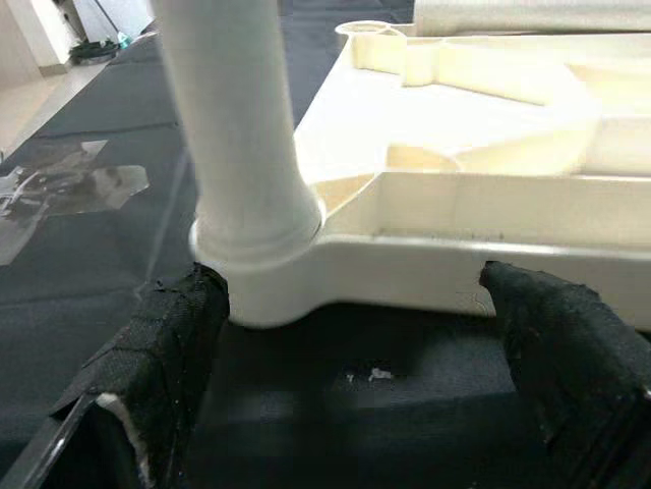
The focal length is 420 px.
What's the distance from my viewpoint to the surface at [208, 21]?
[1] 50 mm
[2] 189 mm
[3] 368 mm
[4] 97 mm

[4] 97 mm

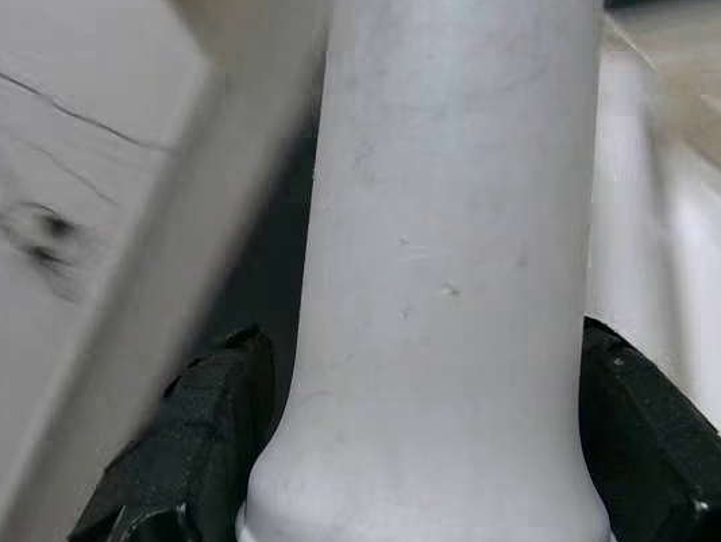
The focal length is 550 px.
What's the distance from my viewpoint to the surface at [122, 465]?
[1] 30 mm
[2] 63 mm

[2] 63 mm

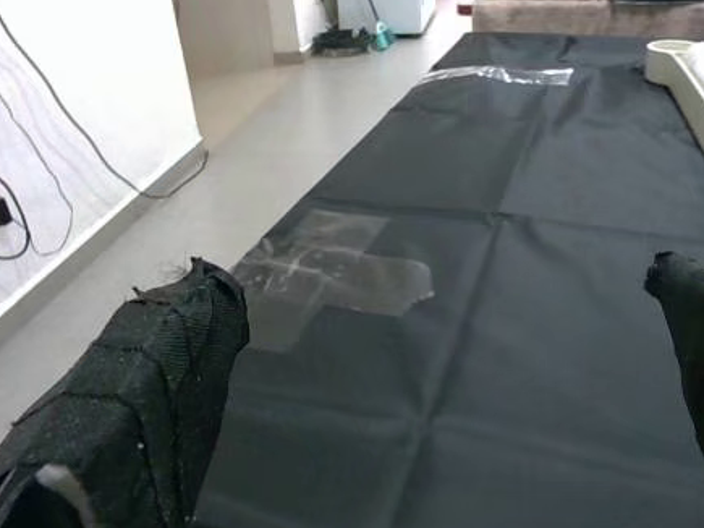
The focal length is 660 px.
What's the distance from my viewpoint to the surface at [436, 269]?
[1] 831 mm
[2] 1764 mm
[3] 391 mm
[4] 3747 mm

[3] 391 mm

